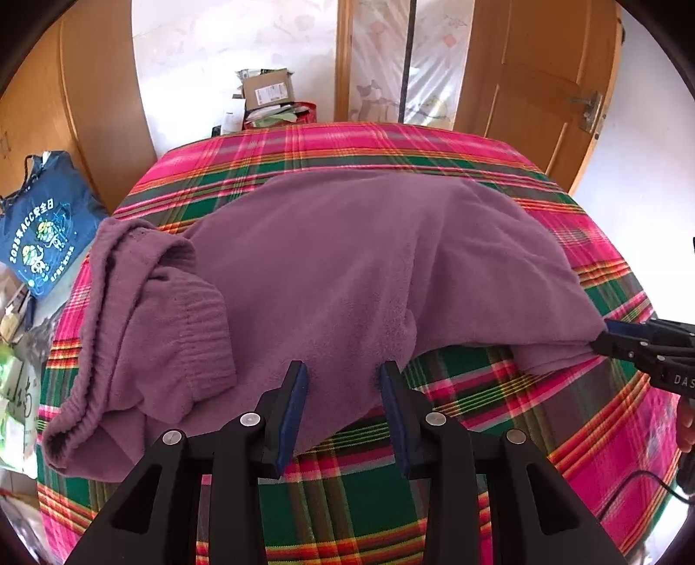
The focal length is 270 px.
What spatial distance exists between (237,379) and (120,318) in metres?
0.07

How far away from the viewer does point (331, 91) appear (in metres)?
0.97

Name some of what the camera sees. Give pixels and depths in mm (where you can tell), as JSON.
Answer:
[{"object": "plaid blanket", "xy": [435, 148], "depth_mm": 377}, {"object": "brown wooden door", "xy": [543, 100]}]

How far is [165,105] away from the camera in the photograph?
0.79 m

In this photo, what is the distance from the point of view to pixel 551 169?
0.75 m

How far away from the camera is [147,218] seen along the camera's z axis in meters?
0.24

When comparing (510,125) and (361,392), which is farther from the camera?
(510,125)

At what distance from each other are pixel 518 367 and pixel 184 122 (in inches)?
57.76

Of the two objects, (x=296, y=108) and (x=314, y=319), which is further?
(x=296, y=108)

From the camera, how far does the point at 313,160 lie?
0.32 metres

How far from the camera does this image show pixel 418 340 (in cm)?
15.0

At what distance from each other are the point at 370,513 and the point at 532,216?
13.94 inches

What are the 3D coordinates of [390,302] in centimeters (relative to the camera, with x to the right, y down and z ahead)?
(2.3, 0.2, 14.1)

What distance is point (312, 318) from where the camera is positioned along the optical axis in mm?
143

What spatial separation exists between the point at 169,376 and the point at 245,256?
0.10 m

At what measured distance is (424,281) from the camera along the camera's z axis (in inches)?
6.16

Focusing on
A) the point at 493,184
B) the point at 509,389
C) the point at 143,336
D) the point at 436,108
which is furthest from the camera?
the point at 436,108

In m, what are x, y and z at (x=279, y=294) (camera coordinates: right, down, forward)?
(-0.040, -0.003, 0.156)
